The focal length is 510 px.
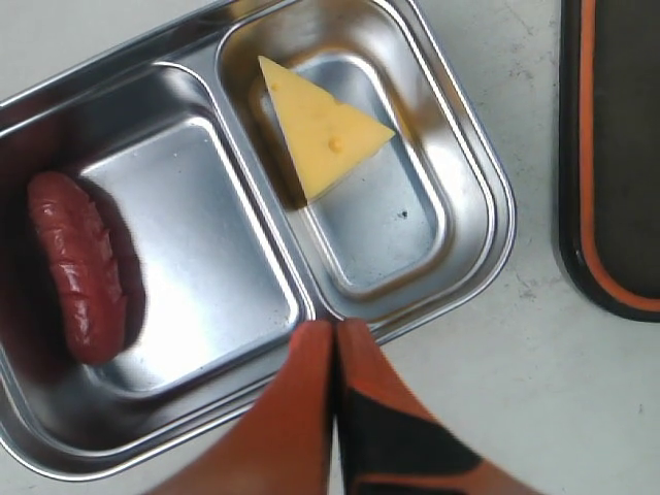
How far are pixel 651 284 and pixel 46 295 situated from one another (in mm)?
295

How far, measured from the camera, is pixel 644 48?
26.1 centimetres

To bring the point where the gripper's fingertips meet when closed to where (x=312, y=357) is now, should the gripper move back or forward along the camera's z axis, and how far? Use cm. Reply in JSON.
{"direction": "back", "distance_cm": 2.4}

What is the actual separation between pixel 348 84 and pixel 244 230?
3.64 inches

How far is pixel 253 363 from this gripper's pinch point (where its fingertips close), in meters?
0.145

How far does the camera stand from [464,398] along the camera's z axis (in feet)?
0.838

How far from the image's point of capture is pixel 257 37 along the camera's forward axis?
226 mm

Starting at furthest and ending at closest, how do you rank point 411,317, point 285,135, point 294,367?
point 285,135 > point 411,317 > point 294,367

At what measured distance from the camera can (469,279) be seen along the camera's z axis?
0.672ft

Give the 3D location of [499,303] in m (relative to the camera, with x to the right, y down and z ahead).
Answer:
(0.087, 0.040, 0.258)

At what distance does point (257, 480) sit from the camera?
0.060 m

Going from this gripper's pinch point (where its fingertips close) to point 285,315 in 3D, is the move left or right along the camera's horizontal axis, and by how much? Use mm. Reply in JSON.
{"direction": "left", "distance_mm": 24}

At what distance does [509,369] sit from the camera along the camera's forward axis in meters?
0.256

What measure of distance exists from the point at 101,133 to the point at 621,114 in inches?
10.10

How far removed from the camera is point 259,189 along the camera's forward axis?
0.210m

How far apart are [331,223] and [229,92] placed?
0.082m

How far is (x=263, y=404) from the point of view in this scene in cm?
8.0

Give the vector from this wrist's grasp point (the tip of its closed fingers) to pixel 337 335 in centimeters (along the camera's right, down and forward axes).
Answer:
(0.0, -0.9, -1.5)

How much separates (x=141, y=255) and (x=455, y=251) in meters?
0.158

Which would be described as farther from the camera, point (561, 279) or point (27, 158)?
point (561, 279)

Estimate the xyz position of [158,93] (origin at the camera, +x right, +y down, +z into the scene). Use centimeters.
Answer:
(-7.8, -6.0, 23.3)

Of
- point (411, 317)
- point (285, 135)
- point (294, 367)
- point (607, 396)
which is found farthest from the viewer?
point (607, 396)

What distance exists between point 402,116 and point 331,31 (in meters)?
0.054

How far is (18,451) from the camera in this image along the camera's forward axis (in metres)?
0.186

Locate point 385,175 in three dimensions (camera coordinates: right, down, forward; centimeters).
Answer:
(2.9, -2.5, 26.0)

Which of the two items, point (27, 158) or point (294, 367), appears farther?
point (27, 158)

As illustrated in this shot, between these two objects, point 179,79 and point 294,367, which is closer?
point 294,367
